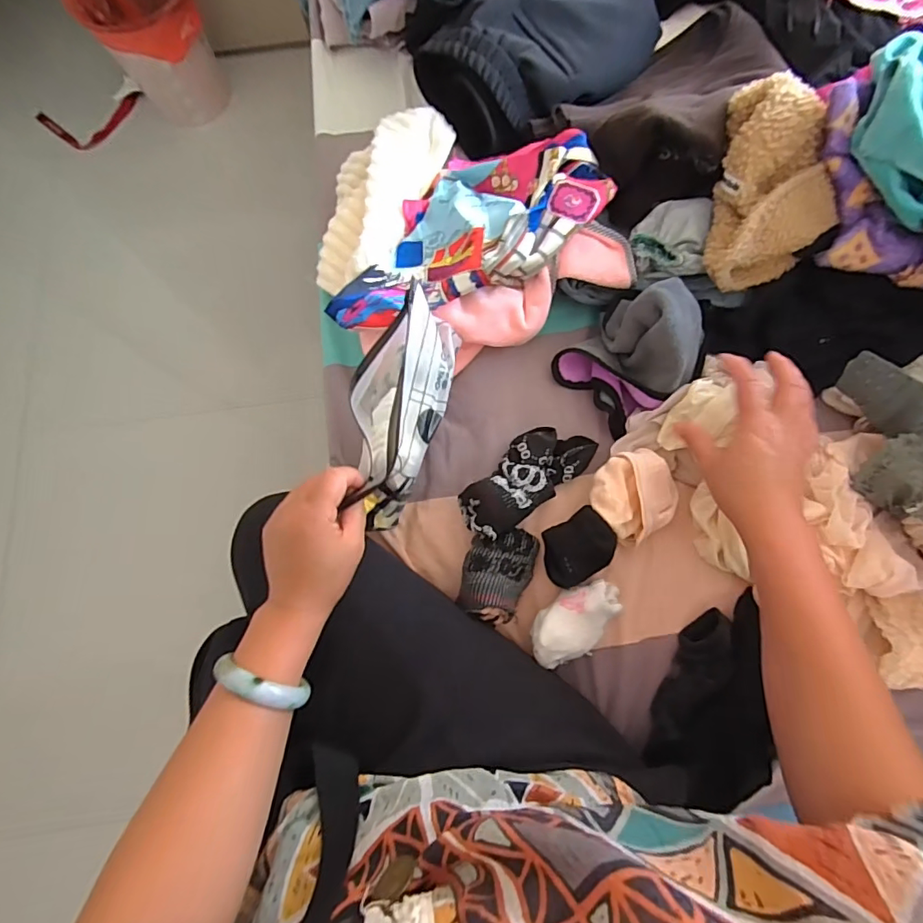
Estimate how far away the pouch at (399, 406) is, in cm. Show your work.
Edges: (429, 305), (341, 510)
Actual span: about 21.5 cm
Apparent span = sqrt((429 - 341)^2 + (510 - 305)^2) = 223 px
Focal length: about 500 px
Distance = focal length * actual span / apparent span = 500 * 21.5 / 223 = 48.2 cm
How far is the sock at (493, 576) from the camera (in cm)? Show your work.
Edges: (515, 528), (488, 623)
Actual span: about 9.7 cm
Apparent span = sqrt((515 - 488)^2 + (623 - 528)^2) = 99 px
Distance = focal length * actual span / apparent span = 500 * 9.7 / 99 = 49.0 cm
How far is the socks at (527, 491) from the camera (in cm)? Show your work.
Edges: (471, 531), (587, 437)
Actual span: about 15.2 cm
Apparent span = sqrt((587 - 471)^2 + (531 - 437)^2) = 149 px
Distance = focal length * actual span / apparent span = 500 * 15.2 / 149 = 51.0 cm
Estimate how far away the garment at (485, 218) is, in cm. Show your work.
Edges: (316, 280), (615, 184)
Actual span: about 34.3 cm
Apparent span = sqrt((615 - 316)^2 + (280 - 184)^2) = 314 px
Distance = focal length * actual span / apparent span = 500 * 34.3 / 314 = 54.6 cm
